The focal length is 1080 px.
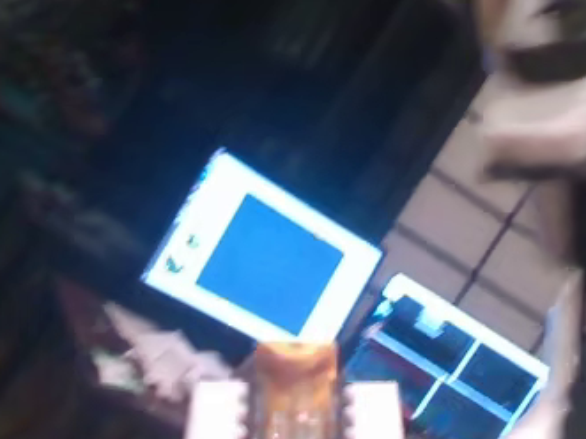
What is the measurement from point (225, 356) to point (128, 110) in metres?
0.93

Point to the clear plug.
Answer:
[293,429]

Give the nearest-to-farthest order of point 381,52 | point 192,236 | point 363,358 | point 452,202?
point 192,236
point 363,358
point 452,202
point 381,52

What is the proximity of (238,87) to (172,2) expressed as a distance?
0.934ft

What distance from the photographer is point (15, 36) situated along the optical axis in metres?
2.74

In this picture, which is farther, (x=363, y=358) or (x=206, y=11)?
(x=206, y=11)

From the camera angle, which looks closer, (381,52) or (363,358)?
(363,358)

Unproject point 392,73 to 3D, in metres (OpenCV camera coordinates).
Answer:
(0.280, -0.412, 3.022)

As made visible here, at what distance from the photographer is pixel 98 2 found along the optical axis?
2.78 meters

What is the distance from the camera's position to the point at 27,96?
275.5 centimetres

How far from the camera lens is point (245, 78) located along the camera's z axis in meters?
2.92

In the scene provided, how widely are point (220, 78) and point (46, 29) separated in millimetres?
467

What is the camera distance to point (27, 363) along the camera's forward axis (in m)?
2.27

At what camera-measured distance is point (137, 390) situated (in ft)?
5.67

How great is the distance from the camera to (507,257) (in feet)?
8.63

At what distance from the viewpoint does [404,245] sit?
270.5 cm

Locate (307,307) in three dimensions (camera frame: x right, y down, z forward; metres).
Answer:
(0.028, 0.175, 2.168)

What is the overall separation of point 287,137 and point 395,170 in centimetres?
32.7
